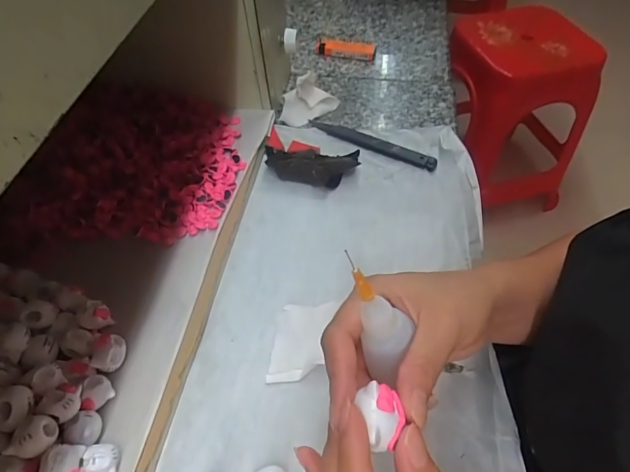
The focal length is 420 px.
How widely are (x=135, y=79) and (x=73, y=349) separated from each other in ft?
0.91

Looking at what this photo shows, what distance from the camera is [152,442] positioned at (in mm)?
274

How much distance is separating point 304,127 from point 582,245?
30.8 cm

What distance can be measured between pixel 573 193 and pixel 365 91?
132.3cm

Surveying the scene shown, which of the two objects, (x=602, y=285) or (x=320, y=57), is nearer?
(x=602, y=285)

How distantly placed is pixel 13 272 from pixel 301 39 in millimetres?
465

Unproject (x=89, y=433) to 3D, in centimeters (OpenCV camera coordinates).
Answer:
(-13.9, 12.2, 25.9)

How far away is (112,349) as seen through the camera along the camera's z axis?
0.29 meters

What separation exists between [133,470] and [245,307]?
0.13 m

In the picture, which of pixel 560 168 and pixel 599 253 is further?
pixel 560 168

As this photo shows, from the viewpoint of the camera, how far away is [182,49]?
0.42 metres

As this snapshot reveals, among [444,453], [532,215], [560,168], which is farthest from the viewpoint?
[532,215]

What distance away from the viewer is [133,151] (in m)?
0.41

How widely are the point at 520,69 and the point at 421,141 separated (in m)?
0.72

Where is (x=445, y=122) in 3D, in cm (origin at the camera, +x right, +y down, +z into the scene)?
(15.2, -13.2, 48.9)

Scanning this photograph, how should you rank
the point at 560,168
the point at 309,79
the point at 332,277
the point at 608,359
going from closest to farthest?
the point at 608,359
the point at 332,277
the point at 309,79
the point at 560,168

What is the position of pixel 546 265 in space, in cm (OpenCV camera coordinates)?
(15.5, 2.0, 28.1)

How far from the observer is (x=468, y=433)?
28.5 centimetres

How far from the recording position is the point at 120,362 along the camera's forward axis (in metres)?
0.30

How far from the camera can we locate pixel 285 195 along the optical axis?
41.9 cm

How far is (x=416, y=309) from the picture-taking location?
206 mm

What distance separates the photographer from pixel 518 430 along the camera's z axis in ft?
0.96

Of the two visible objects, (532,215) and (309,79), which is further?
(532,215)
